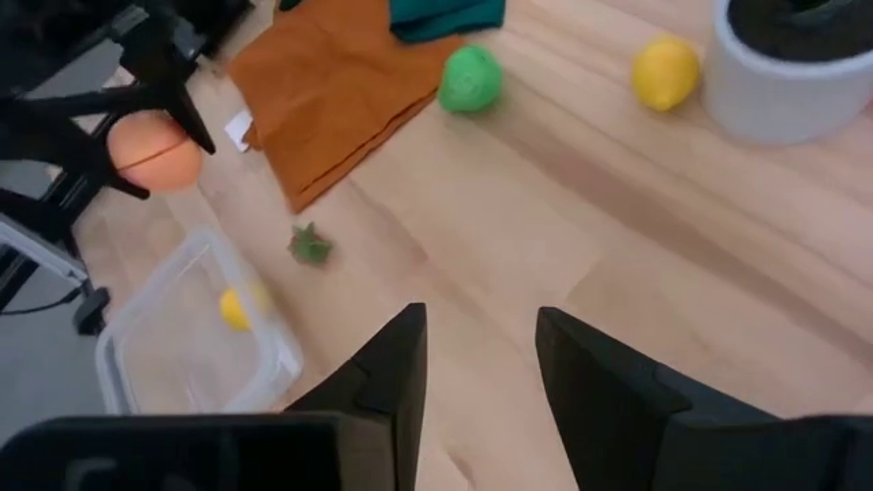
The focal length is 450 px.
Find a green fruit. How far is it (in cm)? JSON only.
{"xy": [471, 83], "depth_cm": 35.8}
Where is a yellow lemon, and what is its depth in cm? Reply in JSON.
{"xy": [664, 63], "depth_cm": 29.3}
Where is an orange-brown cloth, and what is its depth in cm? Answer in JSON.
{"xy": [334, 83], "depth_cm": 46.8}
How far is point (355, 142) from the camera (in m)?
0.436
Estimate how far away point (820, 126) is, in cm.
26.6
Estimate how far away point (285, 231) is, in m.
0.448
